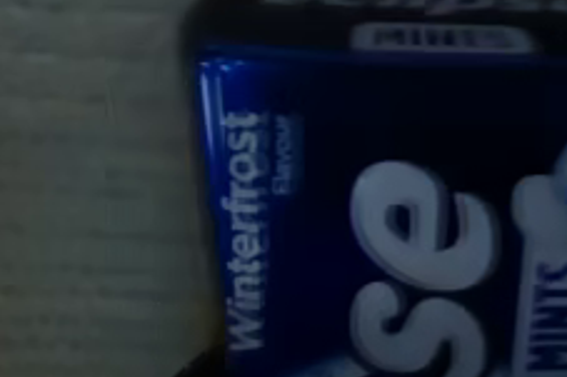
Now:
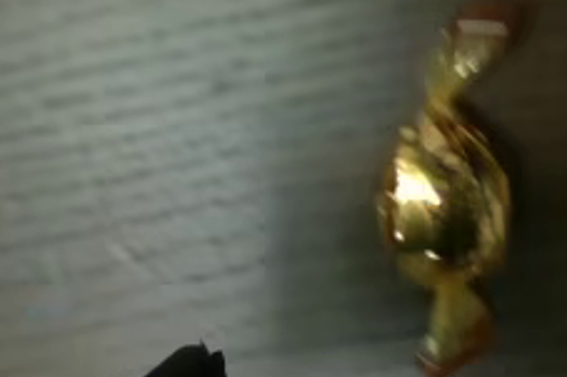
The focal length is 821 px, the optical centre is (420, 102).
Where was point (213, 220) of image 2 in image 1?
out of view
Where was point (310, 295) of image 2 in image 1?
out of view
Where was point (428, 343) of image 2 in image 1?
out of view
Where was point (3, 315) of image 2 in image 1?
out of view
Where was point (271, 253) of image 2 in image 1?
out of view
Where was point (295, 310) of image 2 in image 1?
out of view
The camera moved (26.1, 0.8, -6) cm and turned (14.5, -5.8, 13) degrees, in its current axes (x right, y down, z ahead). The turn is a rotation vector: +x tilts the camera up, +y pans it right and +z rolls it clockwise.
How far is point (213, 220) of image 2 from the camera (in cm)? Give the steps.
Match in image 1: out of view, so can't triangulate
Depth ≈ 13.8 cm
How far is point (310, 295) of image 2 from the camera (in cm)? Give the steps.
Match in image 1: out of view, so can't triangulate
Depth ≈ 14.0 cm
